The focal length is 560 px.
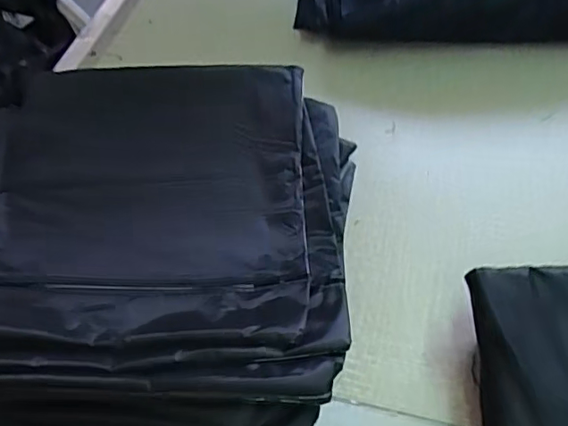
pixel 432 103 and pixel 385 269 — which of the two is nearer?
pixel 385 269

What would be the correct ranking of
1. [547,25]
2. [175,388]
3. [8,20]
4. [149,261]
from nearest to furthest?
[175,388] → [149,261] → [547,25] → [8,20]

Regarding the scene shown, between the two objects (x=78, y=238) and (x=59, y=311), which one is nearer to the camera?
(x=59, y=311)

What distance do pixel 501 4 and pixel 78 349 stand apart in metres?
0.560

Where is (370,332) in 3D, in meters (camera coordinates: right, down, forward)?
(0.066, 0.095, 0.425)

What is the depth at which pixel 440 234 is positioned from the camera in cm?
49.2

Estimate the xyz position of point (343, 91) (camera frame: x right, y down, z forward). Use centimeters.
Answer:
(6.5, -13.1, 65.9)

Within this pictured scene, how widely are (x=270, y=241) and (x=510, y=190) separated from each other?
0.744ft

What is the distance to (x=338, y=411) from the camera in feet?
1.265

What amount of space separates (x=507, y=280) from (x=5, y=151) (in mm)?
473

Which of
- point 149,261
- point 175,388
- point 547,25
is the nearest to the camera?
point 175,388

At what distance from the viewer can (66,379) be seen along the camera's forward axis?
0.346m

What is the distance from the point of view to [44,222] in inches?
19.14

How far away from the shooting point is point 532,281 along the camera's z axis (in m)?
0.394

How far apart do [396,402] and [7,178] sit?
40.8cm

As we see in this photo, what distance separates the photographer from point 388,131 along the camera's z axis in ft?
1.898

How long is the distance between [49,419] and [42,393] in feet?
0.060

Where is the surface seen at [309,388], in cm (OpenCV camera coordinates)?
(1.5, 11.0, 33.4)

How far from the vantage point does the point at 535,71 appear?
663 mm

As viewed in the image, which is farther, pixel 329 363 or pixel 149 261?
pixel 149 261

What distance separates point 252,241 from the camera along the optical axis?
0.459m

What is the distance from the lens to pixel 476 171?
1.774 feet

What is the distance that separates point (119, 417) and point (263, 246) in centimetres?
17.8
